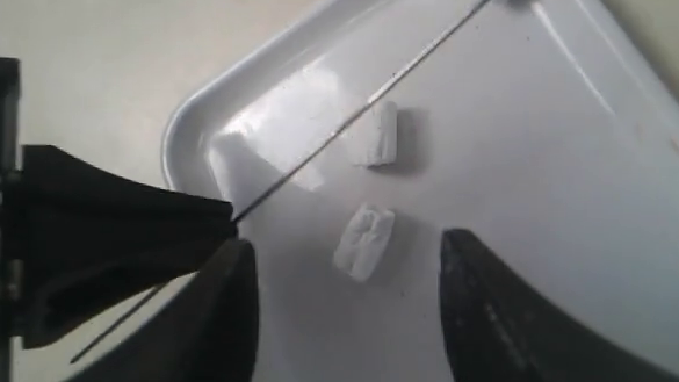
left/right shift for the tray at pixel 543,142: Right by 75 mm
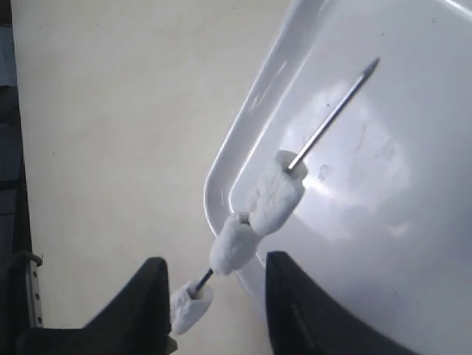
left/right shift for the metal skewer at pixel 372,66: Right by 71 mm
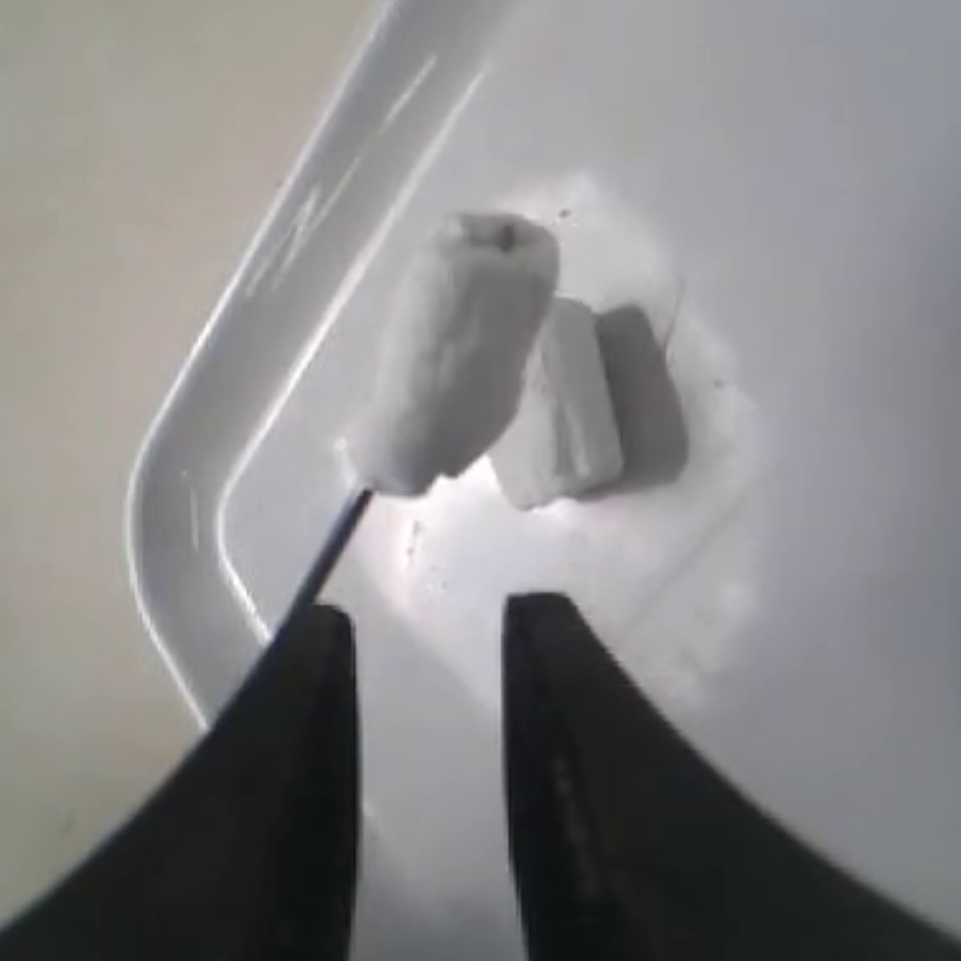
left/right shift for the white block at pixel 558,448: Right by 18 mm
